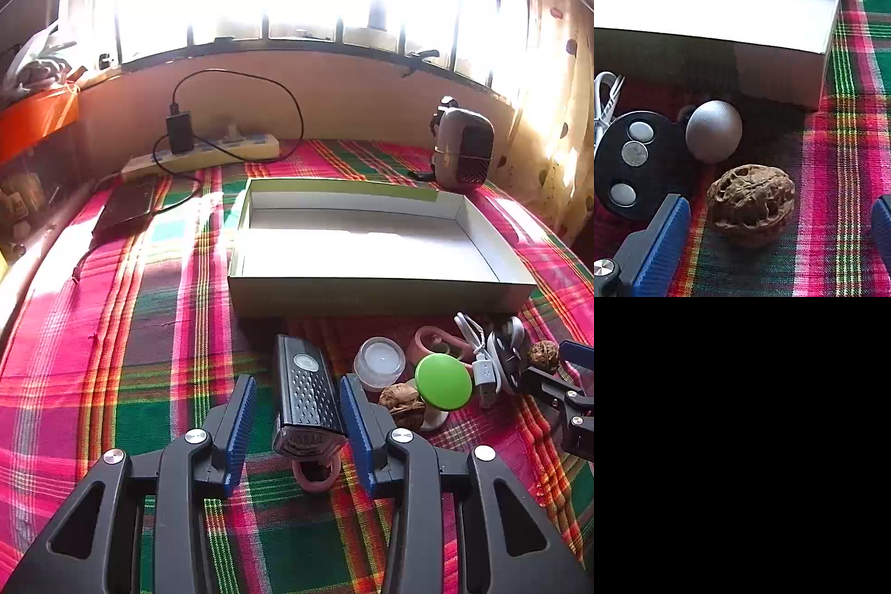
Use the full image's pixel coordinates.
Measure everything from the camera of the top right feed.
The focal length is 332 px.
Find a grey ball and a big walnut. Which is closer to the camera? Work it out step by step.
Grey ball: at (714, 131), depth ≈ 12.7 cm
Big walnut: at (751, 205), depth ≈ 10.2 cm
Depths: 10.2 < 12.7
Answer: big walnut
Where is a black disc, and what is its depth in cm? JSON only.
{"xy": [635, 165], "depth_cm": 11.8}
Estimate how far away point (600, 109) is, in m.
0.13
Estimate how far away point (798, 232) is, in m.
0.12
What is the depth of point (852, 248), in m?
0.12
